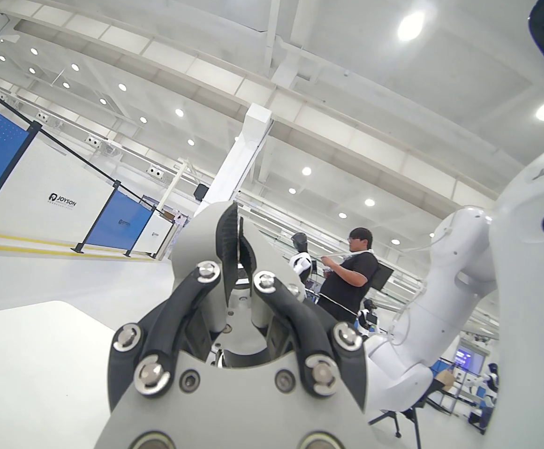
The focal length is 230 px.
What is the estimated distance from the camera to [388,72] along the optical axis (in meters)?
4.322

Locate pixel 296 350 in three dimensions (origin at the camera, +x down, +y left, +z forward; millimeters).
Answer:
(44, -9, 79)

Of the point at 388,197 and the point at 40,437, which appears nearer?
the point at 40,437

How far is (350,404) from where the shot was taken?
67 mm

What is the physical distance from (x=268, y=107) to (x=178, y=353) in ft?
18.320

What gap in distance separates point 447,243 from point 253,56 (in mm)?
6208

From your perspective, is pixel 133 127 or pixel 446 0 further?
pixel 133 127

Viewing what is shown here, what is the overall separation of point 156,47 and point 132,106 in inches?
88.96

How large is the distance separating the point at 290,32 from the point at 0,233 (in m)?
5.451

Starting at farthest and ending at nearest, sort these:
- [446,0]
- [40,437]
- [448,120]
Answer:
1. [448,120]
2. [446,0]
3. [40,437]

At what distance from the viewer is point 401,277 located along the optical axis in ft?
24.662

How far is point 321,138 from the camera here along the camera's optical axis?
17.000ft

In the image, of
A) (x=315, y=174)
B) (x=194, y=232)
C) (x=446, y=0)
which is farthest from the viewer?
(x=315, y=174)

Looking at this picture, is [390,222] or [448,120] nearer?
[448,120]

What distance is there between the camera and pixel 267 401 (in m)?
0.064

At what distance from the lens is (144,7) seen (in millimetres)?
4792

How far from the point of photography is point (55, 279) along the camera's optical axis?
1.811 meters

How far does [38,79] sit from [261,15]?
25.227 ft

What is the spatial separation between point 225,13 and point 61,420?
21.300ft

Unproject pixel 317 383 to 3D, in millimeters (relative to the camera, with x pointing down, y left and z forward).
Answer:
(48, -14, 68)

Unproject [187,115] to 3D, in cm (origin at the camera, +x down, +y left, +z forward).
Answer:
(-317.7, 242.6, 620.3)

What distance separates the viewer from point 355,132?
5191 mm

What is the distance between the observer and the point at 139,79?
5.370 meters
